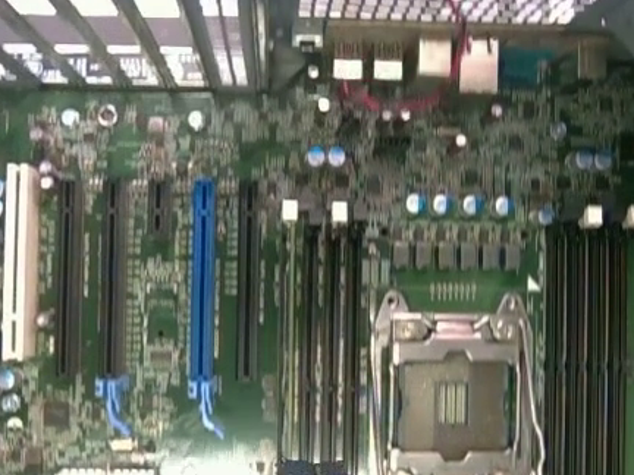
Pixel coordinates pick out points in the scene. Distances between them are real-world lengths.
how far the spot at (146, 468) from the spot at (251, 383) 6.3 cm
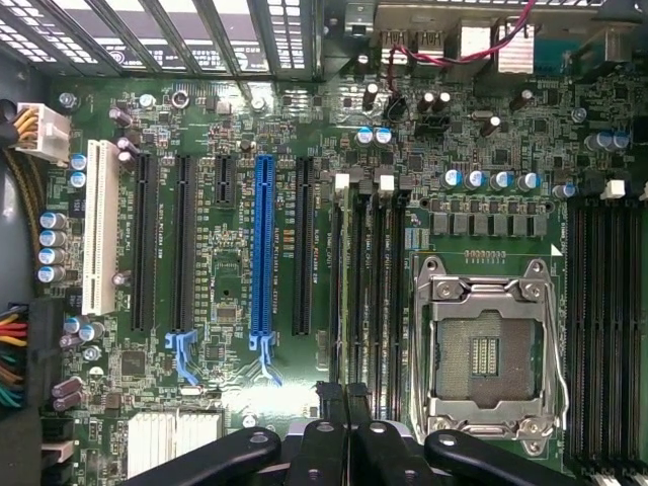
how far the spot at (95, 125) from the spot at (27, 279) 8.8 cm
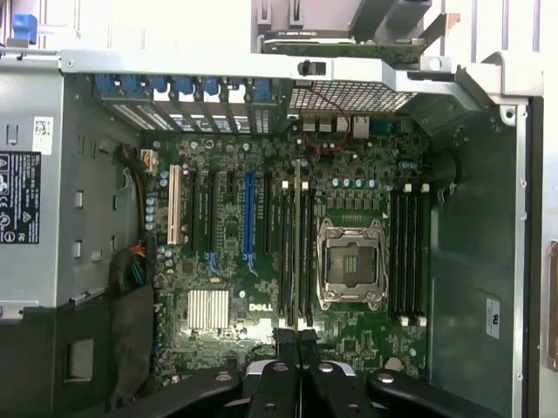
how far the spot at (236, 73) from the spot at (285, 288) 23.6 cm
